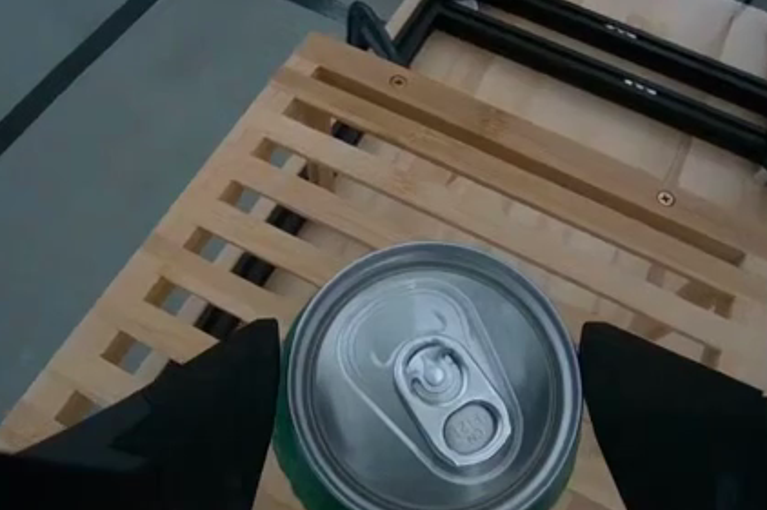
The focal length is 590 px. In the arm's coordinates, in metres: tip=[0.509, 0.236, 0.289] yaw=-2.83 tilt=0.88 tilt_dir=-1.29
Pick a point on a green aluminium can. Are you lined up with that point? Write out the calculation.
Green aluminium can: pixel (429, 421)
Going straight down, the gripper lands at: (445, 355)
Offset right in the image ≈ -0.003 m
Offset up in the image ≈ -0.013 m
Image right, in the arm's axes = (cos(yaw), sin(yaw)) = (cos(-2.83), sin(-2.83)) = (-0.952, -0.307)
Image up, in the arm's axes = (-sin(yaw), cos(yaw)) = (0.307, -0.952)
Move = offset right × image right + offset up × image up = -0.003 × (-0.952, -0.307) + (-0.013) × (0.307, -0.952) = (-0.001, 0.013) m
New position = tip + move = (0.509, 0.236) + (-0.001, 0.013) = (0.508, 0.249) m
Distance to move = √((-0.001)² + 0.013²) = 0.013 m
Lined up (within 0.02 m)? 0.013 < 0.02, so yes
